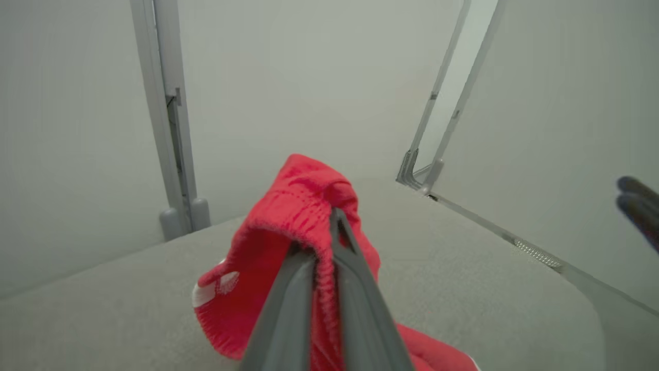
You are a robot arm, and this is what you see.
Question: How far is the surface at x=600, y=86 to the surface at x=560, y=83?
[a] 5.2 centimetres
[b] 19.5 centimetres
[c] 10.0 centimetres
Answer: c

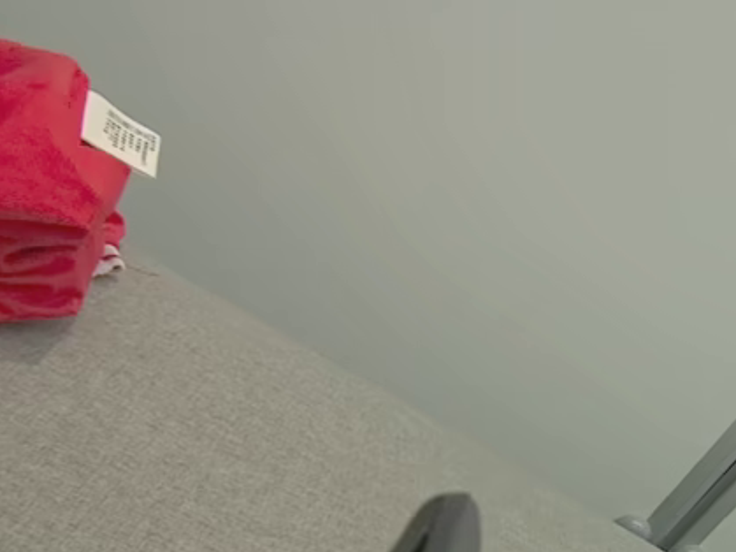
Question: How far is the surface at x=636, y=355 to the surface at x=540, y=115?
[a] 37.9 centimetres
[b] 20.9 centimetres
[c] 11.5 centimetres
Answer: b

